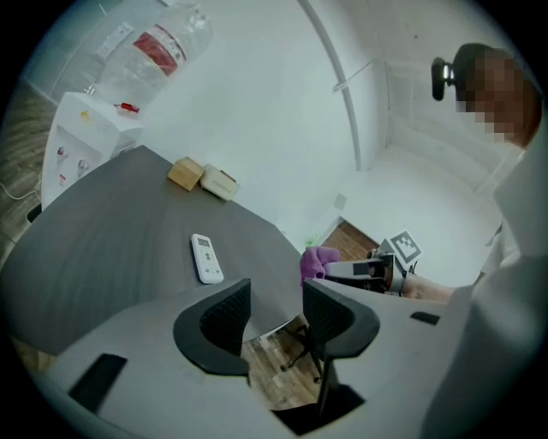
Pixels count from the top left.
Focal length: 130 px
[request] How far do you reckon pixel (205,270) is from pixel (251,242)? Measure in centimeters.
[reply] ~33.1 centimeters
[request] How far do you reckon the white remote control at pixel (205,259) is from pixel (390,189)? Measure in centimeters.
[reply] ~221.6 centimeters
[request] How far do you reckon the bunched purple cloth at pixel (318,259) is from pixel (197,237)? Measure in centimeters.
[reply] ~27.3 centimeters
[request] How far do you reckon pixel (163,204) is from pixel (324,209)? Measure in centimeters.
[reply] ~164.7 centimeters
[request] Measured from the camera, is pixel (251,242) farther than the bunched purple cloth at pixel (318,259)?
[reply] yes
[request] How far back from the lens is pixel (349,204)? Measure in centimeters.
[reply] 173.0 centimeters.
